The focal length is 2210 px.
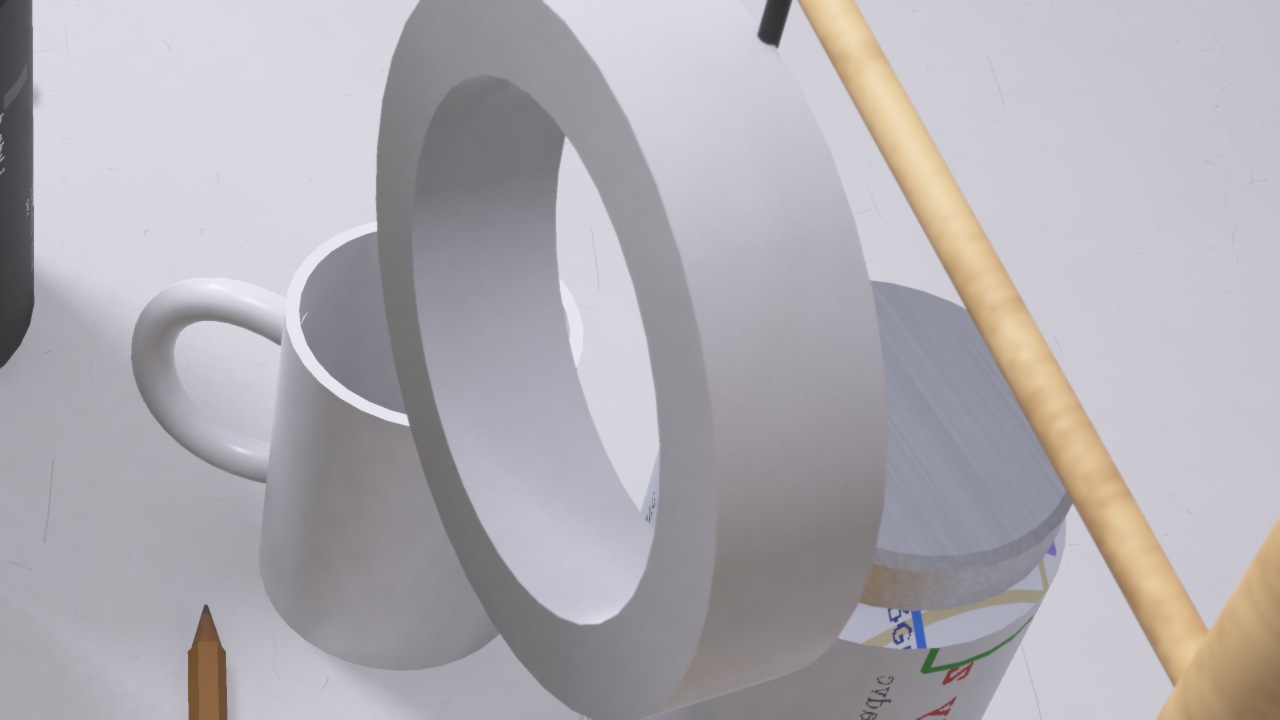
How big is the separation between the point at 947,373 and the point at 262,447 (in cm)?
18.6

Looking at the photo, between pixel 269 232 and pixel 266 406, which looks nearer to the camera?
pixel 266 406

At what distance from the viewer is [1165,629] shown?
0.737 ft

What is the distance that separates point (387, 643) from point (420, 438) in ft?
0.584

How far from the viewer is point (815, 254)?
0.262m

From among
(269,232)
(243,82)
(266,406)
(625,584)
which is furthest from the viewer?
(243,82)

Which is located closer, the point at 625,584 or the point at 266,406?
the point at 625,584

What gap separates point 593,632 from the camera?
299 mm

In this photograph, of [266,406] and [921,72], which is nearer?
[266,406]

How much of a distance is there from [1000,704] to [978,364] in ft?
0.512

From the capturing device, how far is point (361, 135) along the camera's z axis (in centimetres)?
65.0

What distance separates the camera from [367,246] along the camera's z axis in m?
0.500

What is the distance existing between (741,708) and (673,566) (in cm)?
14.6

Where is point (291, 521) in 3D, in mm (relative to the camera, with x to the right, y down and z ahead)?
(-79, 36, 499)

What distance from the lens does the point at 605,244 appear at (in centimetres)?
63.7

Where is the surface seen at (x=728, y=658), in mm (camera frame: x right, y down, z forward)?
(11, 38, 278)

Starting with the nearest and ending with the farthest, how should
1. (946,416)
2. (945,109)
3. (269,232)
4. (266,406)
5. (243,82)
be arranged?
(946,416), (266,406), (269,232), (243,82), (945,109)

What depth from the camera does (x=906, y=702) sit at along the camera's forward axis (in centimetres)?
40.5

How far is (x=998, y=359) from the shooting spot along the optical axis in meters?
0.240

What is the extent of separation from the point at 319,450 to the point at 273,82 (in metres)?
0.213

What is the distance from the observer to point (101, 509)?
536 millimetres

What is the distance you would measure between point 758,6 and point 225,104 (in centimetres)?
18.7

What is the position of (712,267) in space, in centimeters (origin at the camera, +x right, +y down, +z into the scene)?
(0.8, -1.1, 25.6)
